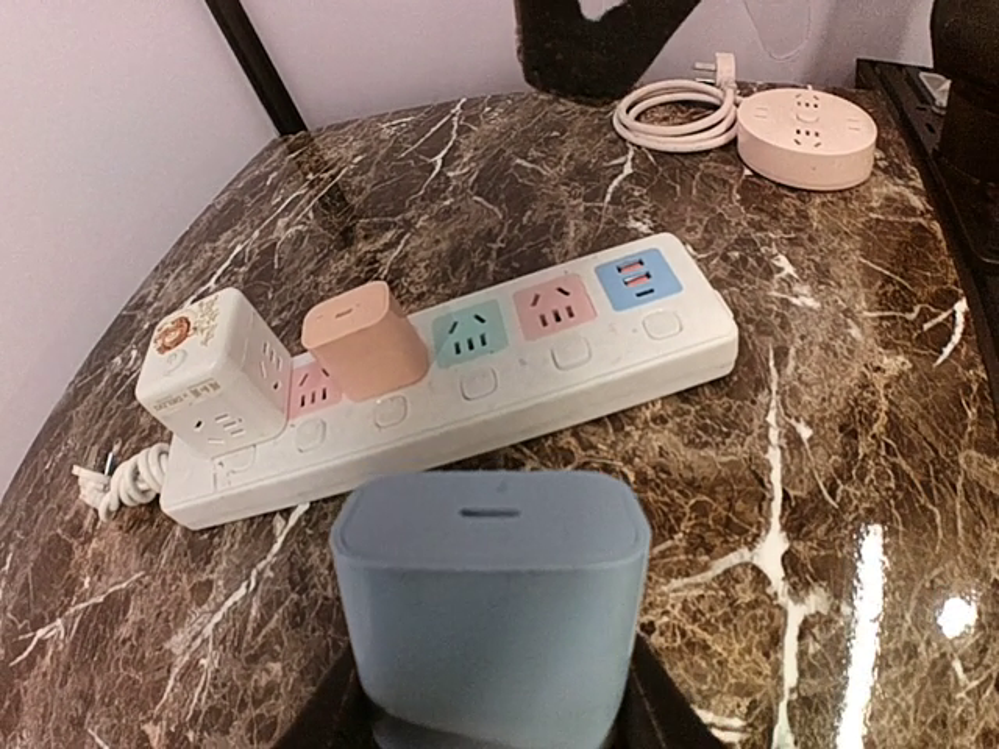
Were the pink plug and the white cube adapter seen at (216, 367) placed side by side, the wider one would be the white cube adapter.
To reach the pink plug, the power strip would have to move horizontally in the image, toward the left.
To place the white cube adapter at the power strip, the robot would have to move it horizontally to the right in the image.
